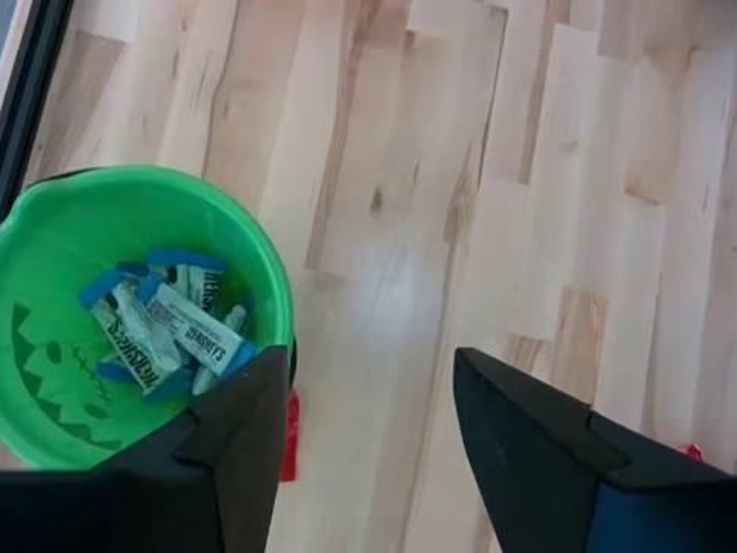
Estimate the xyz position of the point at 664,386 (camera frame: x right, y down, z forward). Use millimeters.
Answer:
(253, 94, 445)

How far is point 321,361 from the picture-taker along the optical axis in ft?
1.292

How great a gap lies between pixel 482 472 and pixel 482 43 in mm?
434

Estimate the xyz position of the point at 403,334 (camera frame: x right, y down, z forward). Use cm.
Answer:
(2.7, 4.7, 40.8)

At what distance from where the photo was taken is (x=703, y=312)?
1.505 feet

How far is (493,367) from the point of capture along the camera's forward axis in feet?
0.312

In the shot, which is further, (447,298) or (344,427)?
(447,298)

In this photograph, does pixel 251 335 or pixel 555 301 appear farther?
pixel 555 301

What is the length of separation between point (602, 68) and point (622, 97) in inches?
1.25

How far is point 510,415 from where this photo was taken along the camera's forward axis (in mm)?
81

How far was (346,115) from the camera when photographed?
0.417 metres

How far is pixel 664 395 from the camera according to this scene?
44.4 centimetres

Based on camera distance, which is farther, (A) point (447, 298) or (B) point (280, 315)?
(A) point (447, 298)

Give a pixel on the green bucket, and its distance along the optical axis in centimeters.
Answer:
(125, 307), 30.9 centimeters

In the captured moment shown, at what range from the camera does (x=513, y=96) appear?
44.6cm

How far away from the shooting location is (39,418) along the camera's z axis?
251 millimetres

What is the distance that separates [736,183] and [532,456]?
0.519 meters

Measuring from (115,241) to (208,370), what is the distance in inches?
4.17
